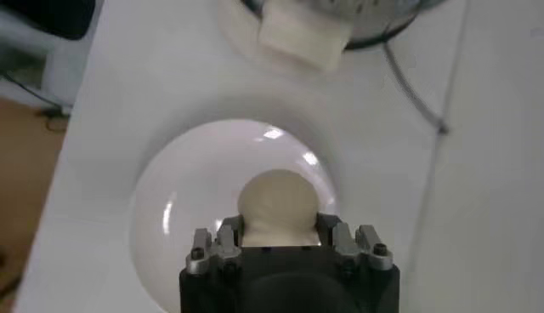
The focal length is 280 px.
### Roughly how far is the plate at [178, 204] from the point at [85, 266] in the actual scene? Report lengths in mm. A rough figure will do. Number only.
155

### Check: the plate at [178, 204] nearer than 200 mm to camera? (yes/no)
no

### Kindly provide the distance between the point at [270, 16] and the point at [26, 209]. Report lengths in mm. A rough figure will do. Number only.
1230

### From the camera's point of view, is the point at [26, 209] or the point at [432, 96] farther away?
point at [26, 209]

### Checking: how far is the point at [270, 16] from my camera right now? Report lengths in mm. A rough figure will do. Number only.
254

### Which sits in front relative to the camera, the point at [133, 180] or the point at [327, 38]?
point at [327, 38]

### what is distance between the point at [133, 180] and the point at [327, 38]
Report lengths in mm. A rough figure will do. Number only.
331

